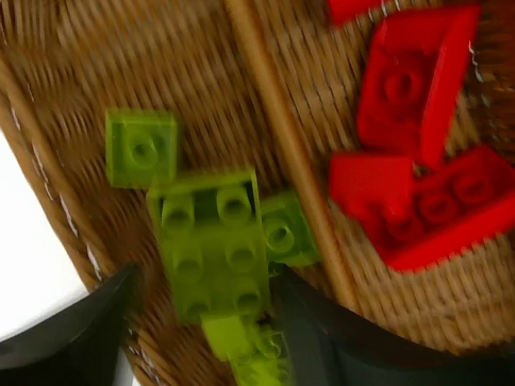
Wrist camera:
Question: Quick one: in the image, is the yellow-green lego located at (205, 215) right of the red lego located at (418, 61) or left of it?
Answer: left

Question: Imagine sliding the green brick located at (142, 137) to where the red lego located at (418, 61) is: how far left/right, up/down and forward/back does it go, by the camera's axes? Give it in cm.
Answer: right by 11.3 centimetres, up by 2.5 centimetres and back by 2.8 centimetres

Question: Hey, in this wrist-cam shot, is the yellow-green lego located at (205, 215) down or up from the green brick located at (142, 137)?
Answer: down

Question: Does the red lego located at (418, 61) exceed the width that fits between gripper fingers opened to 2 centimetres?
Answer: yes

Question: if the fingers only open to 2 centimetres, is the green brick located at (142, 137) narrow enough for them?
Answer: no

